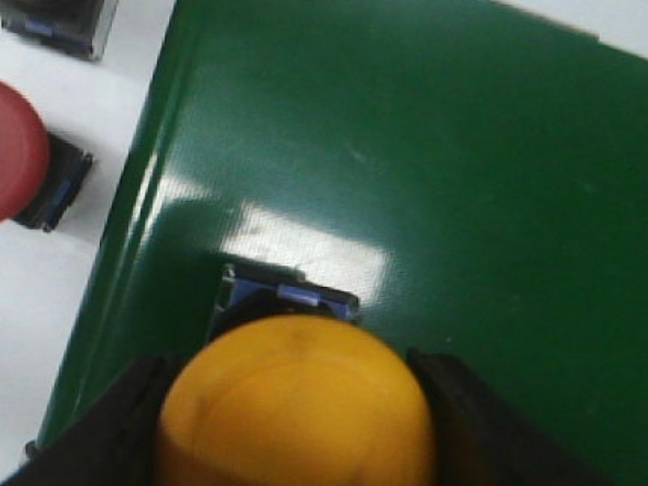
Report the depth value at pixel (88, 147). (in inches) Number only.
9.7
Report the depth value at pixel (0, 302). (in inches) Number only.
9.6
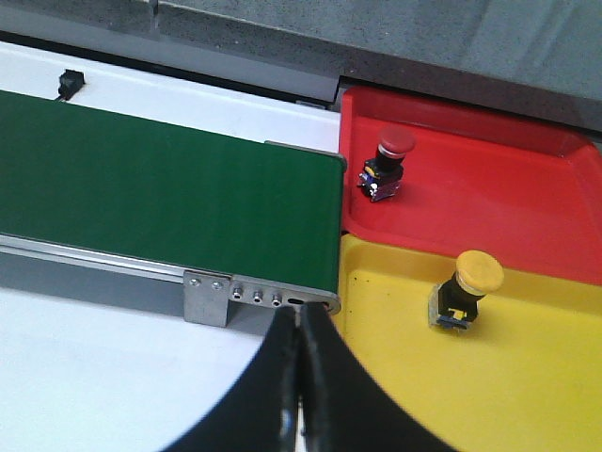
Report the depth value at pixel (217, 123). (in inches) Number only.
21.5
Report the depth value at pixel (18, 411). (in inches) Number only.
12.3
